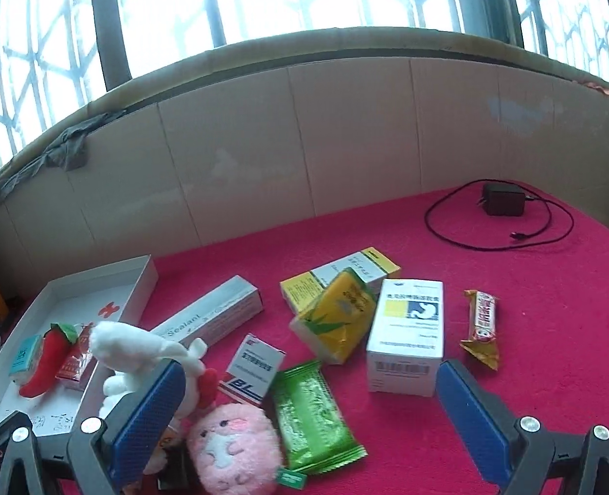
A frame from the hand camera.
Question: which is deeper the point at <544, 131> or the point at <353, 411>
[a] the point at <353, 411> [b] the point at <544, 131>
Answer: b

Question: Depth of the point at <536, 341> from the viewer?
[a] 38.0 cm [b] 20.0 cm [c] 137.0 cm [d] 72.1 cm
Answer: b

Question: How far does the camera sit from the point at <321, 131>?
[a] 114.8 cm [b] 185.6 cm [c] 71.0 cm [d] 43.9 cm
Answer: d

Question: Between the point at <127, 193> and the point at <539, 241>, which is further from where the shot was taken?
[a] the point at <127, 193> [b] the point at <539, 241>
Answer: a

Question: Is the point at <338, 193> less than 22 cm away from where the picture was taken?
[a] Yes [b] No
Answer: b

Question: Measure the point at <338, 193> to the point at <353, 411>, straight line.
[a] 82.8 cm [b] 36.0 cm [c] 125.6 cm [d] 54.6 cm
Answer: b

